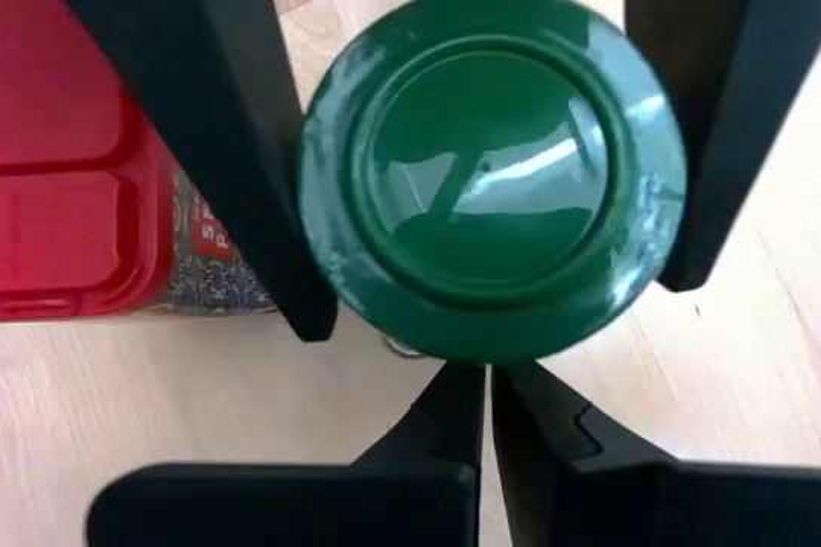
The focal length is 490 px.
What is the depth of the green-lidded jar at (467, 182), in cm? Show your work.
True span ≈ 4.4 cm
Endpoints: (301, 182), (684, 182)
Span in pixels = 684 - 301 = 383 px
Distance = focal length × true span / span in pixels = 490 × 4.4 / 383 = 5.6 cm
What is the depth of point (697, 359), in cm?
15.6
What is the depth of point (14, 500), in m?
0.165
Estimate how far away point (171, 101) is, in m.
0.050
